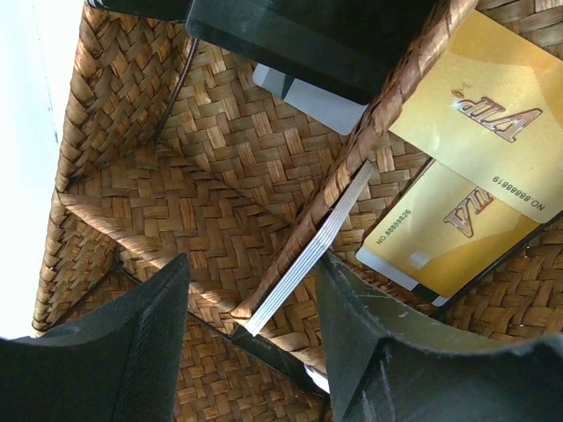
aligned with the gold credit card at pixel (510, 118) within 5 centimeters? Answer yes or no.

no

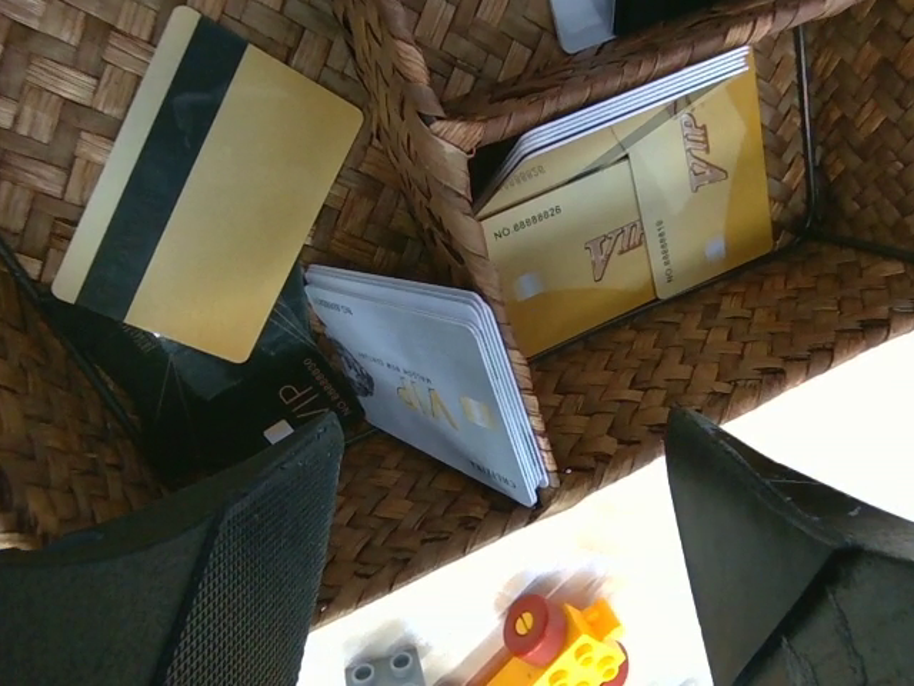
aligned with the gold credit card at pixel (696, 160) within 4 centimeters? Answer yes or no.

no

